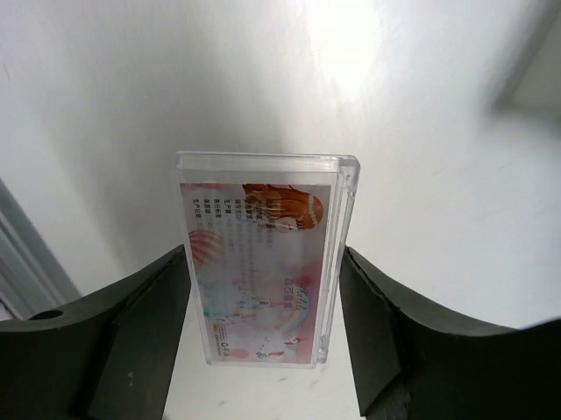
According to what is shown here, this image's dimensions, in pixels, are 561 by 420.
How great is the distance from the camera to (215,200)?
11.7 centimetres

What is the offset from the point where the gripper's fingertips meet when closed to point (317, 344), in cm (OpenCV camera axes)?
(2.3, 4.3, 0.9)

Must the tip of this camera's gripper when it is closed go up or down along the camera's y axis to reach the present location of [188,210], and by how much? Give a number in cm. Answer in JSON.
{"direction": "up", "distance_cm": 1.8}

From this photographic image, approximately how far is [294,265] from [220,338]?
5.4 cm

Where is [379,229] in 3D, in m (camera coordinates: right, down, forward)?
(0.063, 0.009, 0.222)

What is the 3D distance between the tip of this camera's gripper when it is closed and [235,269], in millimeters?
21

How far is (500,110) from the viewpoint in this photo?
0.633ft

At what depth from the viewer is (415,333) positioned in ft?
0.22

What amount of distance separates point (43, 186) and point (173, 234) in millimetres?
79

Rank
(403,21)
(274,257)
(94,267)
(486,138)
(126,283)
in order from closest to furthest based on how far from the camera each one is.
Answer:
(126,283) → (274,257) → (403,21) → (486,138) → (94,267)

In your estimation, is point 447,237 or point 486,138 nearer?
point 486,138

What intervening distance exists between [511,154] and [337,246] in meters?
0.15

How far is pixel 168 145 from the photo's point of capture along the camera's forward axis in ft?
0.63

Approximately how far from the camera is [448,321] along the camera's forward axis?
72 millimetres

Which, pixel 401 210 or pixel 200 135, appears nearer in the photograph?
pixel 200 135

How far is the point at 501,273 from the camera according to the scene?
0.24 meters

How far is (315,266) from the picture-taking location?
0.435 feet

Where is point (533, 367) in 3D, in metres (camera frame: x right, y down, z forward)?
(0.030, 0.018, 0.041)

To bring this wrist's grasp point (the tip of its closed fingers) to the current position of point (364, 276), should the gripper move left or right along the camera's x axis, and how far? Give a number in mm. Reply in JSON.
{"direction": "right", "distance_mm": 32}

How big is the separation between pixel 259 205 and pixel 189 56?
10.2 cm

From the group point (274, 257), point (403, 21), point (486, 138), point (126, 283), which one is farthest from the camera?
point (486, 138)

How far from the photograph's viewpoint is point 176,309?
0.401ft

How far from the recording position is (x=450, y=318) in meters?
0.07

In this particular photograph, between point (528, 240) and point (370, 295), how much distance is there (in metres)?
0.20

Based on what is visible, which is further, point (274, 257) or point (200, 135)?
point (200, 135)

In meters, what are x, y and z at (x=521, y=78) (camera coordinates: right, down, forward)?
(0.132, -0.075, 0.186)

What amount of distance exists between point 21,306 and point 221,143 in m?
0.18
